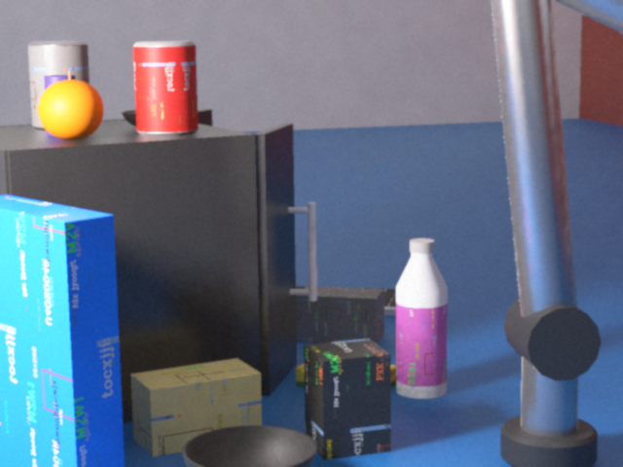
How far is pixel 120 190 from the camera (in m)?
1.383

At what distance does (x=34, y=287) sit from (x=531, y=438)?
525 mm

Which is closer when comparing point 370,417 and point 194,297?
point 370,417

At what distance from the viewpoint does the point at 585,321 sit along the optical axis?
123.3cm

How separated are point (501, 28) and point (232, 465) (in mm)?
520

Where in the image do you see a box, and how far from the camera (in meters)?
(348, 398), 1.300 meters

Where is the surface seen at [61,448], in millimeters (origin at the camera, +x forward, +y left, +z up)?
(1176, 240, -206)

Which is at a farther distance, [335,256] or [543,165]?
[335,256]

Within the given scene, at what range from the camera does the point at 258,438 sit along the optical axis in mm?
1278

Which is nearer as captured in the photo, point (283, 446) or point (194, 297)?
point (283, 446)

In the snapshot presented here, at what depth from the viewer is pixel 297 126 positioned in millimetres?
4874

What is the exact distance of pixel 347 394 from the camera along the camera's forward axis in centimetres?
129.9

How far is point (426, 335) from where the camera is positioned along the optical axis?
1.491 m

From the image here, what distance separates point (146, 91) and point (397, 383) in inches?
18.65

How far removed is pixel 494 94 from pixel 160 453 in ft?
12.958

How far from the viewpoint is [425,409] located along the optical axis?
1.466m

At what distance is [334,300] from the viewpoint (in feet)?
5.711

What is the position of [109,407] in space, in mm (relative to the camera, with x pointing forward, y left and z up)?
(1179, 195, -168)
